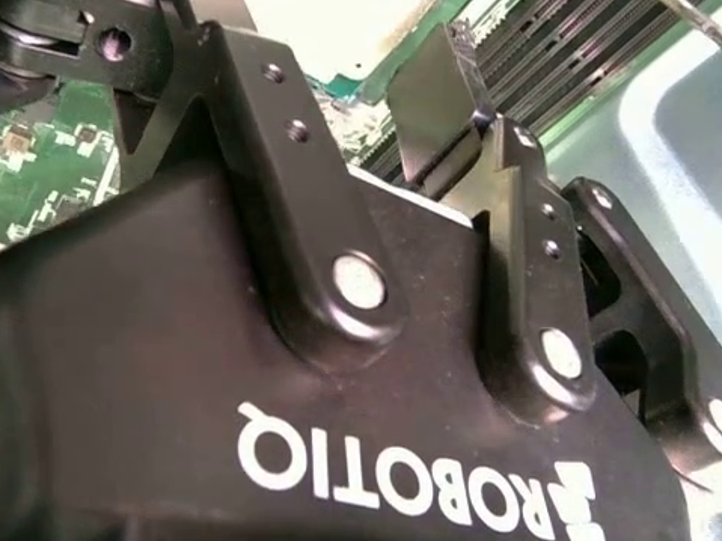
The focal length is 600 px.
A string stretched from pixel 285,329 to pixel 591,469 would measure 4.7 centimetres.
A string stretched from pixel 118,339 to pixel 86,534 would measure 1.9 centimetres.
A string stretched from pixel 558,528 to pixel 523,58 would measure 13.0 centimetres.
